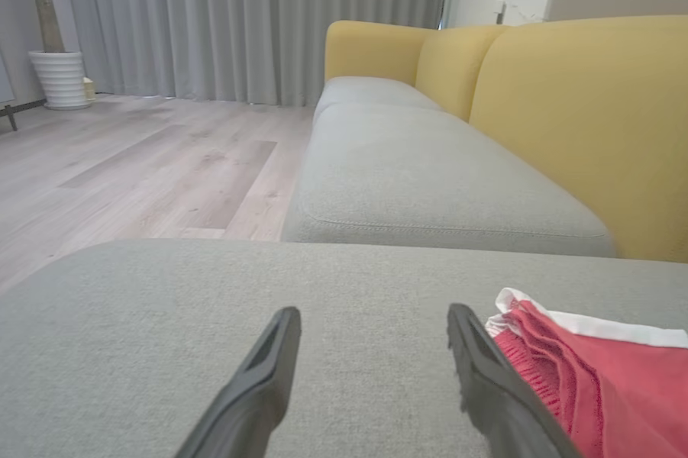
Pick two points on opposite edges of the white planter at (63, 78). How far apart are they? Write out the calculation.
Actual size ≈ 28.8 cm
Edges: (40, 82), (84, 75)
Apparent size = √((84 - 40)² + (82 - 75)²) = 45 px
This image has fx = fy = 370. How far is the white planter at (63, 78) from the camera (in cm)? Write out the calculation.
Depth = focal length · actual size / apparent size = 370 · 28.8 / 45 = 236.8 cm
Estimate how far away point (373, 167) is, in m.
0.689
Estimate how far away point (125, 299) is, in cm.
30.0
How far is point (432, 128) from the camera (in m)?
1.021
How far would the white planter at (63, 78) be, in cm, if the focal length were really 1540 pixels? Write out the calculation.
Depth = focal length · actual size / apparent size = 1540 · 28.8 / 45 = 985.6 cm
